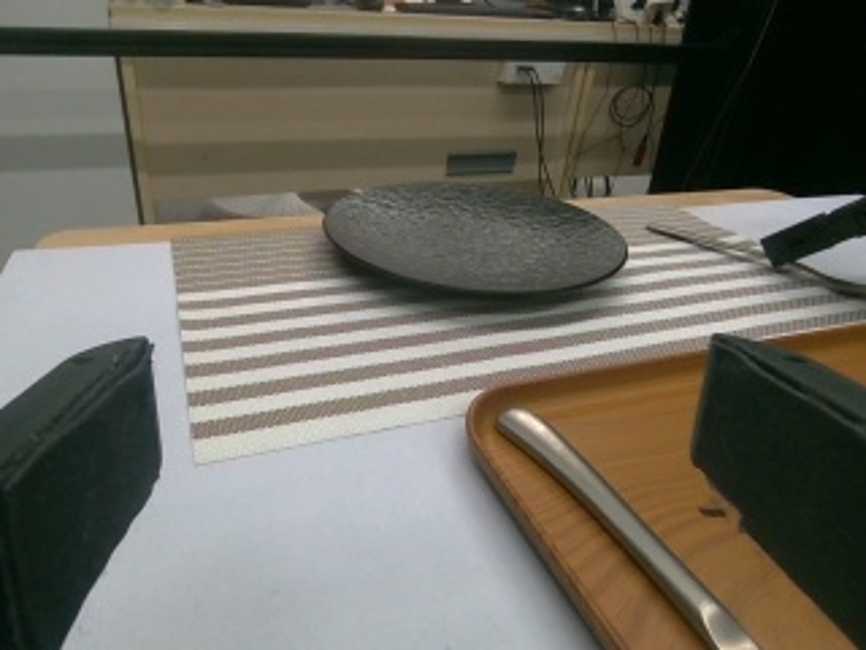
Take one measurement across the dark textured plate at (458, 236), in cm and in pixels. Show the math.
Physical span ≈ 19.7 cm
Edges: (325, 219), (623, 257)
Span in the image = sqrt((623 - 325)^2 + (257 - 219)^2) = 300 px
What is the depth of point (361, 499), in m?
0.216
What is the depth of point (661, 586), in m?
0.182
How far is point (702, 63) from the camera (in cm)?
133.6
